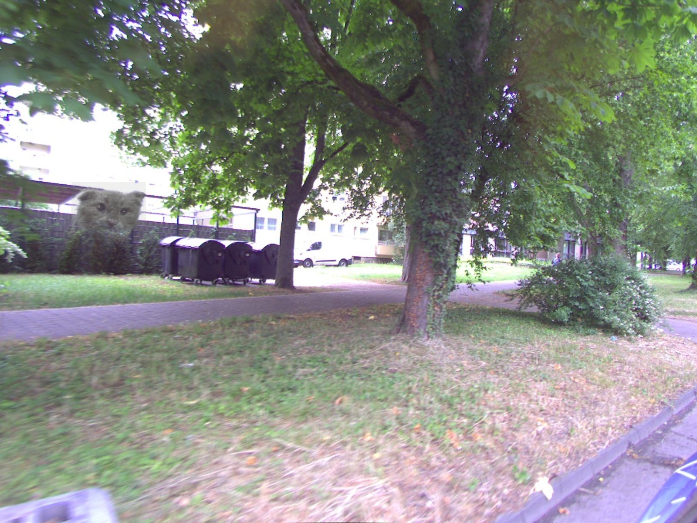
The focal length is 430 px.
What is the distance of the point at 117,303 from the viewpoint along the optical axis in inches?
349

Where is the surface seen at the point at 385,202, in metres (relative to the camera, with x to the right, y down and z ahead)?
(1.03, -1.60, 12.05)

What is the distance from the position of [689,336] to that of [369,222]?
7600 mm

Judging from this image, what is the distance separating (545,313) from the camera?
899cm

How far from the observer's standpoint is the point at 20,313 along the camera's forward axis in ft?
23.1

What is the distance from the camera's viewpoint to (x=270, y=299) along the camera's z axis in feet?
34.7

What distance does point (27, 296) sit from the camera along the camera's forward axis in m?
8.70

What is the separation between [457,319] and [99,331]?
605 centimetres

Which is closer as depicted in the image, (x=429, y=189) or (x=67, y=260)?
(x=429, y=189)

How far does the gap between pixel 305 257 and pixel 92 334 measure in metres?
23.3

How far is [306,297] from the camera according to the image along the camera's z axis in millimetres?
11476

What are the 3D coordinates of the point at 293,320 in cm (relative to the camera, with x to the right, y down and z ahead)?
(-96, 99, 750)

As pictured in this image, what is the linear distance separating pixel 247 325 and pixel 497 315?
17.2 ft

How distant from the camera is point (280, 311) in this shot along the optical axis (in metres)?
8.28

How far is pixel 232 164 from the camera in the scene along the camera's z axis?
13.6 m

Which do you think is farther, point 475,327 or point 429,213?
point 475,327

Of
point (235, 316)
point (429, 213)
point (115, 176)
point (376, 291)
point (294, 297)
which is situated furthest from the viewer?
point (115, 176)

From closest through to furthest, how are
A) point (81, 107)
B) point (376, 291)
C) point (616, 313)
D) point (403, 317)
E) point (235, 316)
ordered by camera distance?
1. point (81, 107)
2. point (403, 317)
3. point (235, 316)
4. point (616, 313)
5. point (376, 291)

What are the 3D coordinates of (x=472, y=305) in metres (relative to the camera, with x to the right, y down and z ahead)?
(3.17, 1.08, 11.12)

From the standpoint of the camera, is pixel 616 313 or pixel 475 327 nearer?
pixel 475 327

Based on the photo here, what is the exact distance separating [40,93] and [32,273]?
1349 centimetres

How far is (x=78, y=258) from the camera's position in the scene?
46.6ft

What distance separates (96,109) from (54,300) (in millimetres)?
7336
